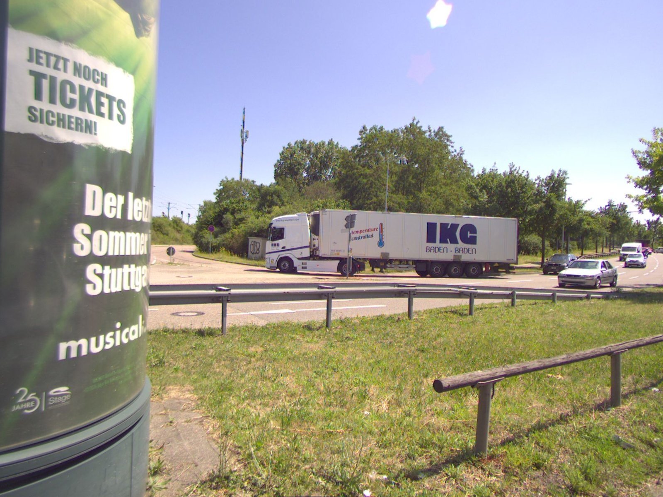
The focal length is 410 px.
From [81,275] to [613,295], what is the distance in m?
16.1

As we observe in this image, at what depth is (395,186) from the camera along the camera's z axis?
45.7 metres

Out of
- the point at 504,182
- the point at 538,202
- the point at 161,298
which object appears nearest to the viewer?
the point at 161,298

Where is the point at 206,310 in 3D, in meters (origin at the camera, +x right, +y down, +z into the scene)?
(-2.93, 1.40, 9.37)

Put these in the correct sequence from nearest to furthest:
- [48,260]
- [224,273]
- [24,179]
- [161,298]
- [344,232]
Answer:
[24,179] → [48,260] → [161,298] → [224,273] → [344,232]

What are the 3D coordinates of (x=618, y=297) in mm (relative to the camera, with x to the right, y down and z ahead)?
(9177, 1523, 13471)

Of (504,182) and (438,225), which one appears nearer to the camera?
(438,225)

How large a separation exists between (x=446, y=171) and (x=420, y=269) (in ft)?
78.3

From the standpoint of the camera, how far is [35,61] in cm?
144

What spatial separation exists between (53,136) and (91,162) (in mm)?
183

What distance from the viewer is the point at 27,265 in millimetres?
1488

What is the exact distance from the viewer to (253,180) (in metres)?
55.0

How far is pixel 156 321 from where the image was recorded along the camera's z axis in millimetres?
7925

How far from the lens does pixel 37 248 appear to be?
4.93 ft

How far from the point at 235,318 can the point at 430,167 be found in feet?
127

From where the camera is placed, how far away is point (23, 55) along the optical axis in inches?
55.1

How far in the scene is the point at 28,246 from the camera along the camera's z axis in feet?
4.97

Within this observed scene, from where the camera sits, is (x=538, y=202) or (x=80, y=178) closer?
(x=80, y=178)

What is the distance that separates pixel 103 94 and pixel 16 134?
0.43 metres

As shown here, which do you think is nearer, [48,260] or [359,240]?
[48,260]

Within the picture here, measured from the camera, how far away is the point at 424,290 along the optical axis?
31.0 feet

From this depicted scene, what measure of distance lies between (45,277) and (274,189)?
46.7 meters

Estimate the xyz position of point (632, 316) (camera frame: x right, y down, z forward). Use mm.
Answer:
(6832, 1493, 9581)
